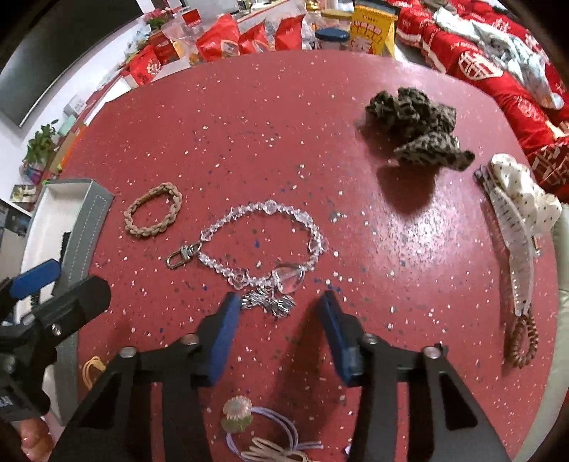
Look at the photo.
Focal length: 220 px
Can you tell how much farther the camera is from pixel <222, 144> than from pixel <164, 311>?
Options: 9 cm | 14 cm | 4 cm | 6 cm
4 cm

Camera distance of pixel <117, 386>?
Options: 5 cm | 1 cm | 10 cm | 2 cm
5 cm

How far off is pixel <339, 321> from whoever took this picture?
Options: 3 cm | 9 cm | 5 cm | 15 cm
9 cm

Distance of pixel <184, 341> from the lens?
Options: 16 cm | 7 cm
7 cm

Pixel <419, 184> — depth?
Options: 10 cm | 14 cm
14 cm

What's the range from the camera to pixel <269, 390>?
Options: 11 cm | 20 cm
11 cm

Pixel <419, 184> from pixel <339, 321>, distance?
Options: 7 cm | 13 cm | 24 cm
13 cm

